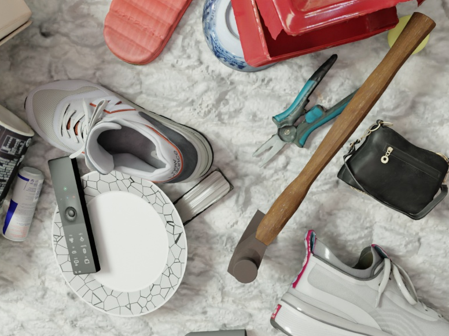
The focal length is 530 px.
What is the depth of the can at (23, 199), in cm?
68.4
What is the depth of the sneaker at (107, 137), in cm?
59.3
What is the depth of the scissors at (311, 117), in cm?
59.8
